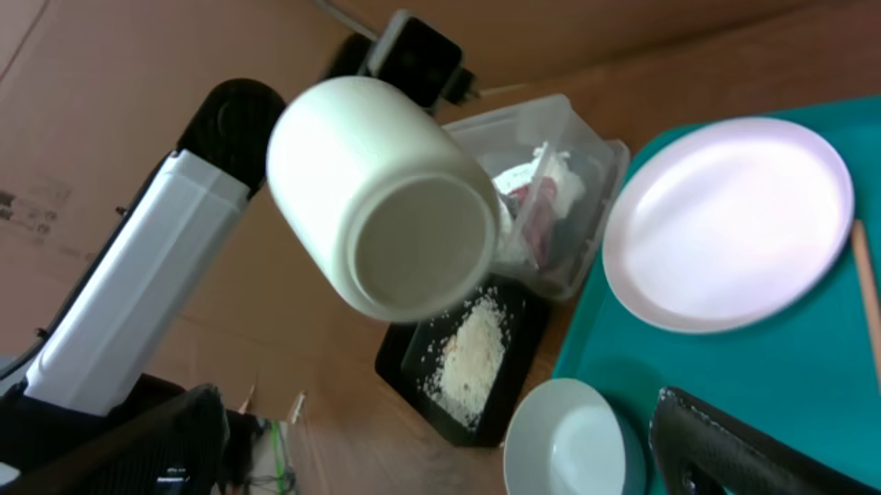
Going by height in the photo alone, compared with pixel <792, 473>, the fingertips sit higher.
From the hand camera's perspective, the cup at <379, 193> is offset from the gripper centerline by 3.5 centimetres up.
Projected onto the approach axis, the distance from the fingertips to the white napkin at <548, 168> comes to 34.6 centimetres.
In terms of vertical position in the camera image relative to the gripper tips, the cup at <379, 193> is further up.
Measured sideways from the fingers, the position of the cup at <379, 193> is 1.5 centimetres to the left.
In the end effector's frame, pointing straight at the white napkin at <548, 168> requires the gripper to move down.
